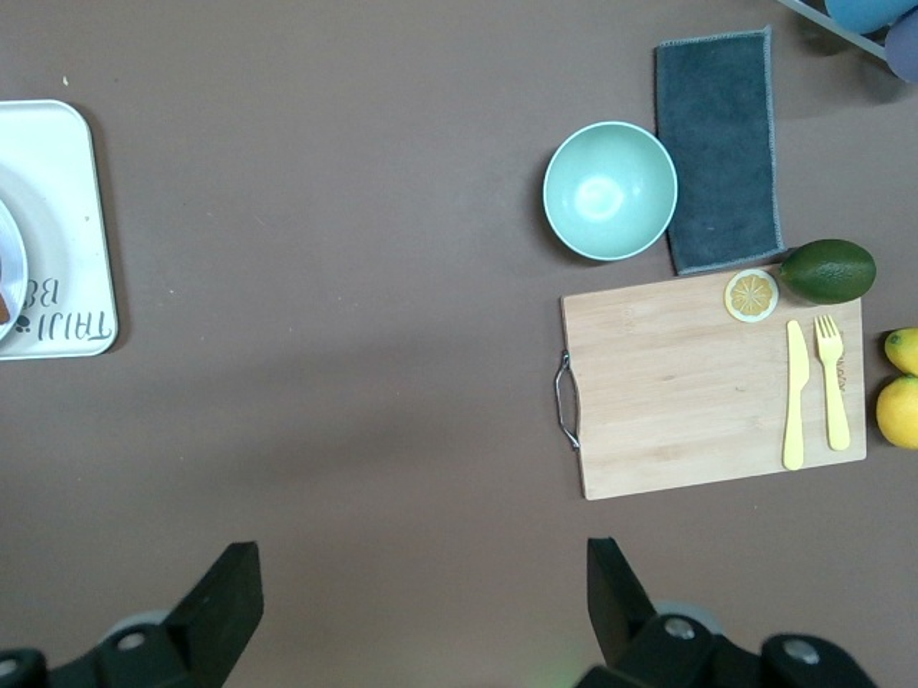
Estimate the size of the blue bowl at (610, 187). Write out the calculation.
Physical size ≈ 13.6 cm
Edge pixels: (610, 122), (610, 260)
Apparent size = 260 − 122 = 138 px
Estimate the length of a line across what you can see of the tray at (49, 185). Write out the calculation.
Physical size ≈ 26.6 cm
Edge pixels: (58, 102), (58, 356)
Apparent size = 356 − 102 = 254 px
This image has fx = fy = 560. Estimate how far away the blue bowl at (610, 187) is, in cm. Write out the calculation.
Distance from the camera = focal length × physical size ÷ apparent size = 560 × 13.6 ÷ 138 = 55.2 cm
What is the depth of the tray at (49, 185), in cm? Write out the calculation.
Distance from the camera = focal length × physical size ÷ apparent size = 560 × 26.6 ÷ 254 = 58.6 cm
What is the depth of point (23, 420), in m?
0.617
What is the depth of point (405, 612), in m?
0.656
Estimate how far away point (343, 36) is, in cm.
56.7
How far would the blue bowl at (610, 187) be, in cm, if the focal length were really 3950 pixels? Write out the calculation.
Distance from the camera = focal length × physical size ÷ apparent size = 3950 × 13.6 ÷ 138 = 389.3 cm
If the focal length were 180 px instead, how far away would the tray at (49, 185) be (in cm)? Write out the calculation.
Distance from the camera = focal length × physical size ÷ apparent size = 180 × 26.6 ÷ 254 = 18.9 cm
